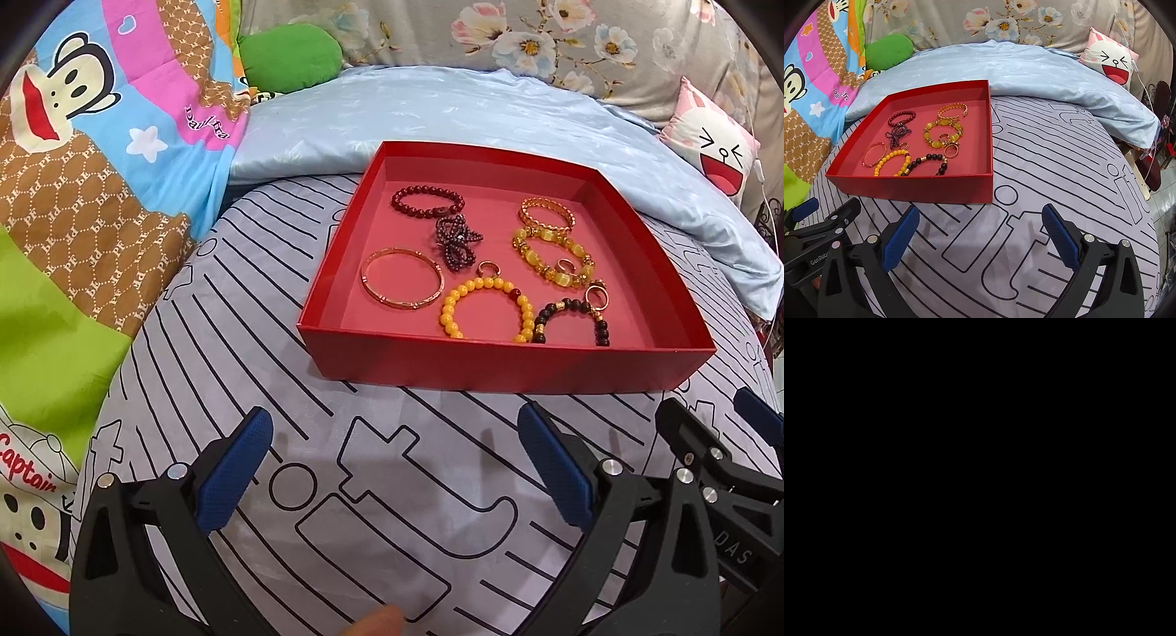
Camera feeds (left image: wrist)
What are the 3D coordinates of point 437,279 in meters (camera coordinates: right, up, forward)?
(0.032, 0.027, 0.209)

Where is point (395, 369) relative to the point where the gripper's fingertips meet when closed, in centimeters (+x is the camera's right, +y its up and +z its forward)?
(0.2, 1.0, 1.3)

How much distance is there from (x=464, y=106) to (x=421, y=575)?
605 millimetres

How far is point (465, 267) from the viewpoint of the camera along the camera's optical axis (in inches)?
8.49

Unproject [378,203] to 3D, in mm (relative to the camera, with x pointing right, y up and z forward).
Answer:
(-13, 108, 271)

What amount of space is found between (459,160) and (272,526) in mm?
335

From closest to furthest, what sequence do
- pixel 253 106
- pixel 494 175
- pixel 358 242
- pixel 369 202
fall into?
pixel 358 242
pixel 369 202
pixel 494 175
pixel 253 106

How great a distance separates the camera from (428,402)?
6.06 inches

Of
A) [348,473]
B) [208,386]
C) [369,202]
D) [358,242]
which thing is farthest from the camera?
[369,202]

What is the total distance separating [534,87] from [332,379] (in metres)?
0.994

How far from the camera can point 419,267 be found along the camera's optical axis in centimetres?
21.8

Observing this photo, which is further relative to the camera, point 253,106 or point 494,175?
point 253,106

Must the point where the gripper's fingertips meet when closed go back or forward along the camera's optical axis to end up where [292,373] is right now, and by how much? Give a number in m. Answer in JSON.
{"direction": "forward", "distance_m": 0.037}

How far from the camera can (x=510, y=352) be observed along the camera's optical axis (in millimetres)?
119

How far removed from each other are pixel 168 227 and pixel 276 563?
0.314 metres

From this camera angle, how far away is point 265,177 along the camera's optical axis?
1.040ft

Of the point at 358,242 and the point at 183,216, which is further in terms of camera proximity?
the point at 183,216

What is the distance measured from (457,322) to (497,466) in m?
0.090

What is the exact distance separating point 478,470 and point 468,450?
12 millimetres

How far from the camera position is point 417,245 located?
0.234 meters

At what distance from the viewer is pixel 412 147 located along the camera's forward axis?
271 millimetres

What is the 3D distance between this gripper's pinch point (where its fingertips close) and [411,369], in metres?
0.018

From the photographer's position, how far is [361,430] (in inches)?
5.76

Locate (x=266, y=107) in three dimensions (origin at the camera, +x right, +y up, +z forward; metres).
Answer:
(-0.270, 0.452, 0.491)

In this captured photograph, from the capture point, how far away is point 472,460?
13.3 centimetres

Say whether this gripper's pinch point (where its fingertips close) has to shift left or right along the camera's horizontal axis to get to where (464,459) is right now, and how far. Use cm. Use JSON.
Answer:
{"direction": "right", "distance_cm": 3.6}
